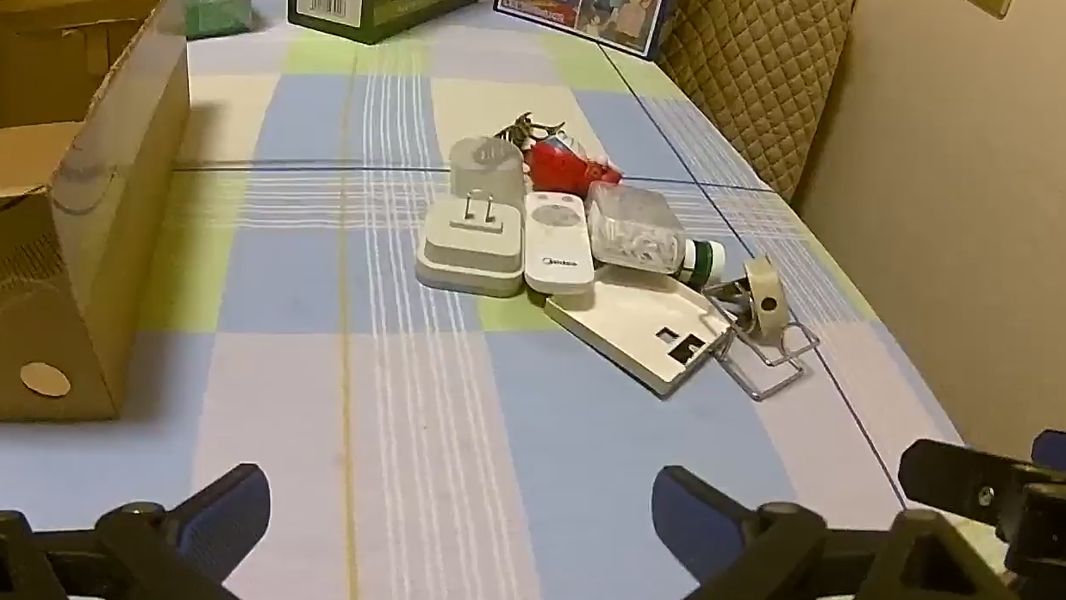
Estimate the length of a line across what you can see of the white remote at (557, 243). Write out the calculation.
Real size ~ 4.0 cm
Edge pixels: (526, 243), (589, 243)
Apparent size = 589 - 526 = 63 px
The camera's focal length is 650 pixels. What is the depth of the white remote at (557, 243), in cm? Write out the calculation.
Depth = focal length * real size / apparent size = 650 * 4.0 / 63 = 41.3 cm
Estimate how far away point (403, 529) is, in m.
0.261
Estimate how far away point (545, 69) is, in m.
0.665
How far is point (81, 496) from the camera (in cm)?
24.2
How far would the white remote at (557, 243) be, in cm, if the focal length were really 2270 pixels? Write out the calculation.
Depth = focal length * real size / apparent size = 2270 * 4.0 / 63 = 144.1 cm
